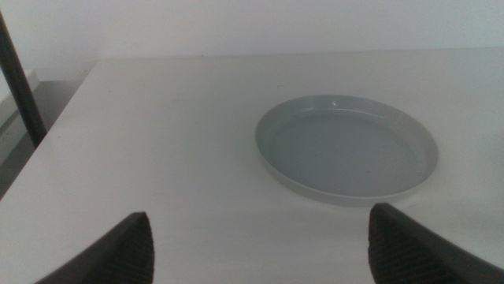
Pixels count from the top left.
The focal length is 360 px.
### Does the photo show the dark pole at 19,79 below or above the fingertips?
In the photo, the dark pole at 19,79 is above the fingertips.

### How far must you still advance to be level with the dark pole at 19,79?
27.9 cm or so.

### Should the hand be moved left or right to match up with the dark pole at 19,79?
My answer: left.

